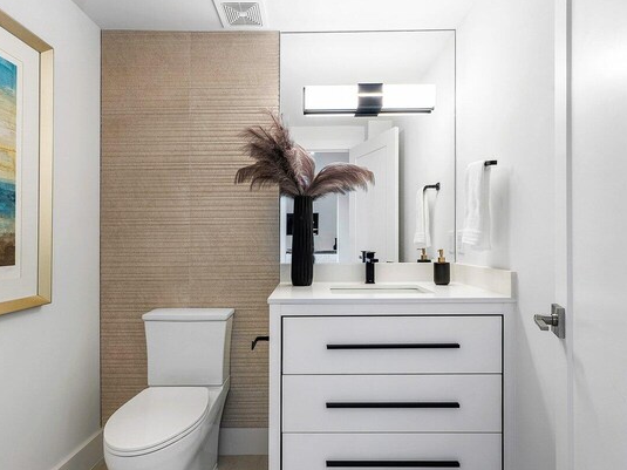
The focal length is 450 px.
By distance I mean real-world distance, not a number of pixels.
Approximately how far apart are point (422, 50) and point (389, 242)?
1.01 metres

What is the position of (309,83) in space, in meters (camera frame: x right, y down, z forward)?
(-0.02, -0.80, 2.38)

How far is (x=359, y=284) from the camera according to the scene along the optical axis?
2.34 m

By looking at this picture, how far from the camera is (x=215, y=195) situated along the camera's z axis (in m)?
2.39

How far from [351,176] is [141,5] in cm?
129

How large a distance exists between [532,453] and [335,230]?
4.10 ft

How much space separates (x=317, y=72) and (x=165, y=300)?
1462 mm

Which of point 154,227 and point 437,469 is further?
point 154,227

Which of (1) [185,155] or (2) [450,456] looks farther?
(1) [185,155]

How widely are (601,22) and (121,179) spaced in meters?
2.16

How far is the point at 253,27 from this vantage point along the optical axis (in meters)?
2.33

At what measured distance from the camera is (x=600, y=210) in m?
0.96

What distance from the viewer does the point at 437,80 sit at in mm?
2356

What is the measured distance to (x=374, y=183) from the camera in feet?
7.59

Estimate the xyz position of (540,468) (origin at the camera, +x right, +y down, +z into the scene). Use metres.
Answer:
(0.73, 0.76, 1.49)

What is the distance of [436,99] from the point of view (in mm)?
2354

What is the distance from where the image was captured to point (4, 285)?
1.58 metres

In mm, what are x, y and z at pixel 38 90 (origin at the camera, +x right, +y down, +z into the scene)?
(-1126, -589, 1786)

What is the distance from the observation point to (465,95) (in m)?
2.23

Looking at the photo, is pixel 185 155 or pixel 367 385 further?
pixel 185 155

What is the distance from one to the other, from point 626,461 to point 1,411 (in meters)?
1.87
